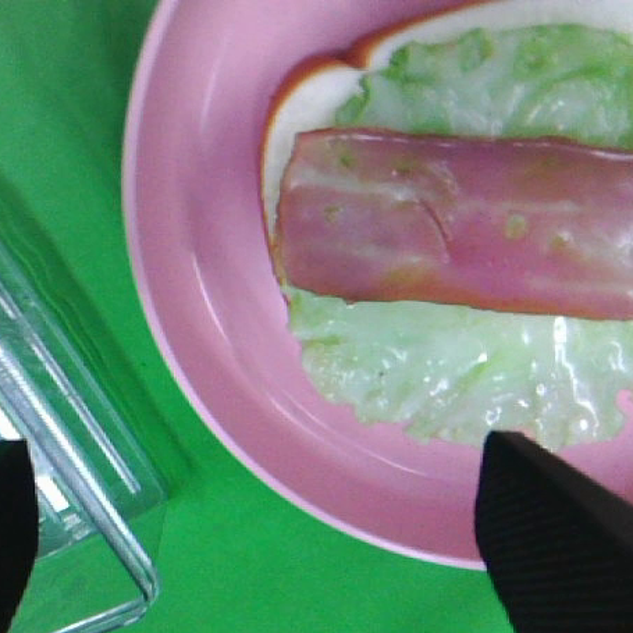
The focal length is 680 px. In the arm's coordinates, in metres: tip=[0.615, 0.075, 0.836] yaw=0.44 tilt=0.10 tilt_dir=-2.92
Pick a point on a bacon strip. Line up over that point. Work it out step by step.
Bacon strip: at (527, 226)
Spot straight below the gripper: (279, 301)
Offset right in the picture ≈ 0.061 m
Offset up in the picture ≈ 0.033 m
Picture right, in the arm's axes = (cos(yaw), sin(yaw)) = (cos(0.44), sin(0.44)) = (0.905, 0.426)
Picture up, in the arm's axes = (-sin(yaw), cos(yaw)) = (-0.426, 0.905)
Move = offset right · picture right + offset up · picture up = 0.061 · (0.905, 0.426) + 0.033 · (-0.426, 0.905) = (0.041, 0.056) m
Target = tip + move = (0.615, 0.075) + (0.041, 0.056) = (0.656, 0.131) m
Length of the move = √(0.041² + 0.056²) = 0.069 m
Already lined up (within 0.02 m)? 0.069 ≥ 0.02, so no
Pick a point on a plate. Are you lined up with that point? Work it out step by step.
Plate: at (216, 59)
Spot straight below the gripper: (279, 301)
Offset right in the picture ≈ -0.019 m
Offset up in the picture ≈ 0.070 m
Picture right, in the arm's axes = (cos(yaw), sin(yaw)) = (cos(0.44), sin(0.44)) = (0.905, 0.426)
Picture up, in the arm's axes = (-sin(yaw), cos(yaw)) = (-0.426, 0.905)
Move = offset right · picture right + offset up · picture up = -0.019 · (0.905, 0.426) + 0.070 · (-0.426, 0.905) = (-0.047, 0.055) m
Target = tip + move = (0.615, 0.075) + (-0.047, 0.055) = (0.568, 0.130) m
Length of the move = √((-0.047)² + 0.055²) = 0.072 m
Lined up (within 0.02 m)? 0.072 ≥ 0.02, so no
